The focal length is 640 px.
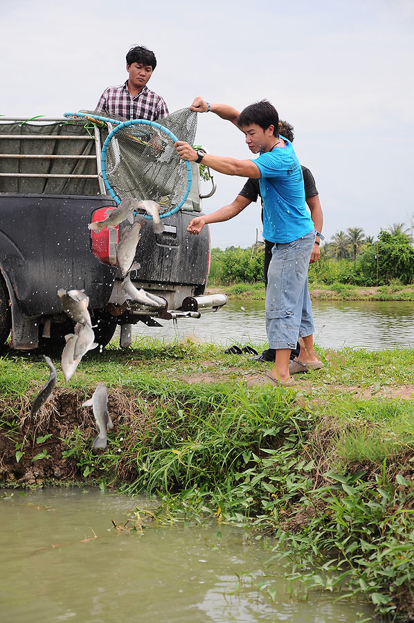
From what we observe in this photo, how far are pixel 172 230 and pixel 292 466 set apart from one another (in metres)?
2.93

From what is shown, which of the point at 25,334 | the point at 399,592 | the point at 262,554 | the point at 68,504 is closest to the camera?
the point at 399,592

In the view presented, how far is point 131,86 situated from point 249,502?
4.26 m

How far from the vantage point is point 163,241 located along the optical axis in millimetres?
6004

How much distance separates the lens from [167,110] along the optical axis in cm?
637

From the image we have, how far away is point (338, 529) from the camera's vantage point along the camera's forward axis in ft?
10.7

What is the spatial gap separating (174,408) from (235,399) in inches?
17.9

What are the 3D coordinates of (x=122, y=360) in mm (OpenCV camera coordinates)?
(-850, 496, 6414)

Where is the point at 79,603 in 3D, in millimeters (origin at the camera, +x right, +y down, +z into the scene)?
(-570, 1303, 2857)

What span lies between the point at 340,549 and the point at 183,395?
1.73m

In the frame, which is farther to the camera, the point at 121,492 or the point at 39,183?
the point at 39,183

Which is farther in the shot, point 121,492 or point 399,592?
point 121,492

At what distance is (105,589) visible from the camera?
2.99 m

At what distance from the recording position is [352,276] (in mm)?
34781

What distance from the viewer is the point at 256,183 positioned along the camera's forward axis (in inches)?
223

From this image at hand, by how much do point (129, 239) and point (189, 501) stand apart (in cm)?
189

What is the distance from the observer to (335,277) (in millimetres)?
35438

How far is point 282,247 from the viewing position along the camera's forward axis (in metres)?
4.85

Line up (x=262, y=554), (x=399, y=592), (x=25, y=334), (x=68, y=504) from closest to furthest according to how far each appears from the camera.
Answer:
(x=399, y=592) → (x=262, y=554) → (x=68, y=504) → (x=25, y=334)

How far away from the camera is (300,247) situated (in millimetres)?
4824

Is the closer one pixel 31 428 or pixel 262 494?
pixel 262 494

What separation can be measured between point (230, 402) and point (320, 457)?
0.78 meters

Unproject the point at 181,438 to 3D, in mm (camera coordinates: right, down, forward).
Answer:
(-172, 863, 4348)
